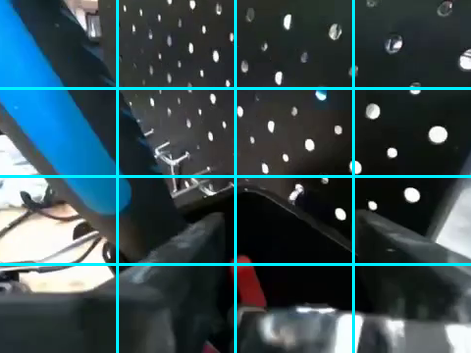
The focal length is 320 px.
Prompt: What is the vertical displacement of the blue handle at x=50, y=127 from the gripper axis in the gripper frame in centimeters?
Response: up 3.7

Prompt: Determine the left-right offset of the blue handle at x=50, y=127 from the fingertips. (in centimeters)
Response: left 6.7

